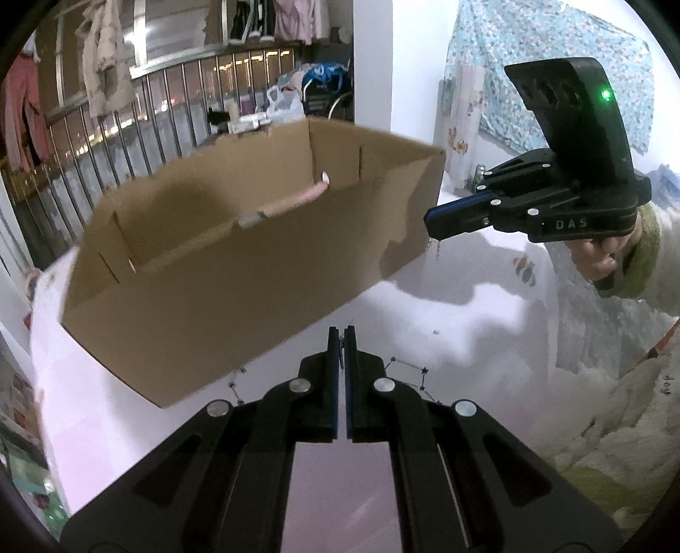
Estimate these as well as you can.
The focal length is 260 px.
**How far from the camera would you say point (495, 271) is? I need it in cm. A rough figure will do. Say it as you would aloud.**
twenty-four centimetres

**Tell me how far into the scene point (392, 59) sits, measured from the camera. I need it in cm. A rough figure will do. Say it as you would aloud.**
ninety-three centimetres

**What is the Euclidean distance between point (135, 140) and point (385, 84)? I need it in cm. A rough figure will do. Say it as you would aloud.**
one hundred eighty-one centimetres

